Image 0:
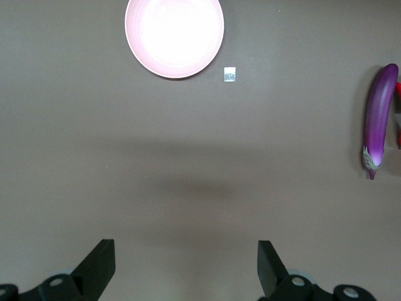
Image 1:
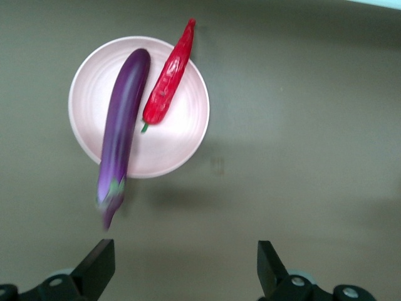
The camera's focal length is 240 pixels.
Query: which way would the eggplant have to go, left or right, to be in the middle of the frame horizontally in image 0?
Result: Left.
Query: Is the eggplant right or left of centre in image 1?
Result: Left.
